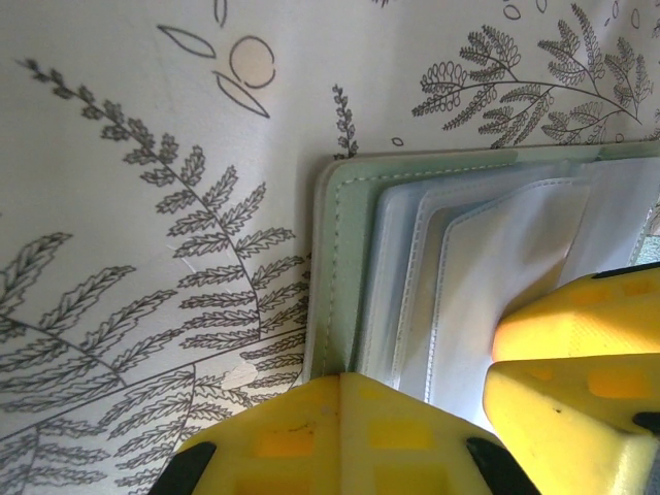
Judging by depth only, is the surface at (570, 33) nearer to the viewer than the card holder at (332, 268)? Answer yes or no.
no

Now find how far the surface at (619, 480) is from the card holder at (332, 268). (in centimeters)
6.4 cm

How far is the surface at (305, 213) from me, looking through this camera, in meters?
0.076 m

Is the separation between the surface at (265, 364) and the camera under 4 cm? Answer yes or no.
no

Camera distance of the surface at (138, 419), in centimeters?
7.2 cm

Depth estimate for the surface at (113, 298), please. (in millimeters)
62 mm

